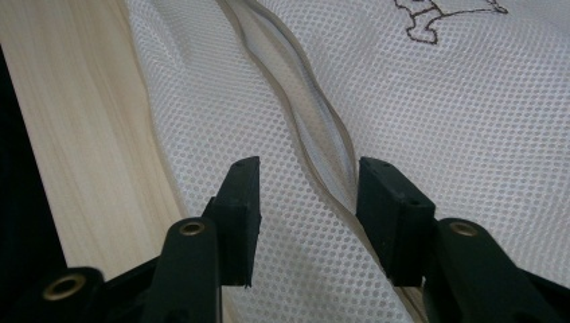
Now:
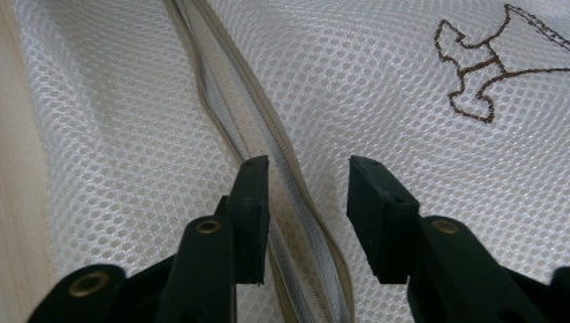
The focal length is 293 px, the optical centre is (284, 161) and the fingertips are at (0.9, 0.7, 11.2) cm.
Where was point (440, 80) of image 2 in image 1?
[398, 19]
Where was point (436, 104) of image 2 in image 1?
[397, 34]
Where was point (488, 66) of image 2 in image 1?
[430, 11]
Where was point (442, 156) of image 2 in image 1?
[407, 69]
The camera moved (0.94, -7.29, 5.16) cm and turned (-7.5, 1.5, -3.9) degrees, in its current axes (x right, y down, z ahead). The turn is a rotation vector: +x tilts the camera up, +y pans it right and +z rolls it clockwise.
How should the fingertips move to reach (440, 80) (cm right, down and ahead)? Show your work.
Same point in image 1: (398, 19)
Lens distortion: small
Corrected for the turn = (398, 19) rotated by (7.5, -1.5, 3.9) degrees = (409, -21)
Shift in y = -21 − 80 = -101 px
Pixels from centre = -21 − 161 = -182 px
Depth = (focal length × move down − pixels from centre × move ahead) / shift = (293 × (-7.29) − (-182) × 5.16) / (-101) = (-2135.97 − (-939.12)) / (-101) = -1196.85 / (-101) = 11.8 cm
Right of the camera = (x − centre x) × depth / focal length = (440 − 284) × 11.8 / 293 = 6.3 cm
Down from the camera = (y − centre y) × depth / focal length = (80 − 161) × 11.8 / 293 = -3.3 cm
Offset = (right, down, depth) − fingertips = (6.3, -3.3, 11.8) − (0.9, 0.7, 11.2) = (5.4, -4.0, 0.6) cm
Is that point where the fingertips would close? no
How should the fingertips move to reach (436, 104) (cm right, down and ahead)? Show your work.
Same point in image 1: (397, 34)
Lens distortion: small
Corrected for the turn = (397, 34) rotated by (7.5, -1.5, 3.9) degrees = (406, -4)
Shift in y = -4 − 104 = -108 px
Pixels from centre = -4 − 161 = -165 px
Depth = (focal length × move down − pixels from centre × move ahead) / shift = (293 × (-7.29) − (-165) × 5.16) / (-108) = (-2135.97 − (-851.4)) / (-108) = -1284.57 / (-108) = 11.9 cm
Right of the camera = (x − centre x) × depth / focal length = (436 − 284) × 11.9 / 293 = 6.2 cm
Down from the camera = (y − centre y) × depth / focal length = (104 − 161) × 11.9 / 293 = -2.3 cm
Offset = (right, down, depth) − fingertips = (6.2, -2.3, 11.9) − (0.9, 0.7, 11.2) = (5.3, -3.0, 0.7) cm
Is that point where the fingertips would close? no
